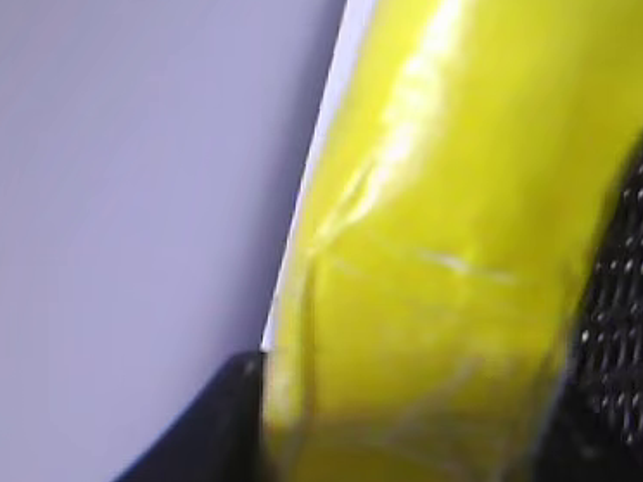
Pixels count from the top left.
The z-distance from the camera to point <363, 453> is 91 mm.
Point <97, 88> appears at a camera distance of 366 mm.
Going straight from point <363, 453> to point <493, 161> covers 34 mm.
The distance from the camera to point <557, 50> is 82 mm.
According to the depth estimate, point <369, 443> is 91 mm from the camera.
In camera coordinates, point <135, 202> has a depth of 379 mm.
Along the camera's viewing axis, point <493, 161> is 84 mm out.
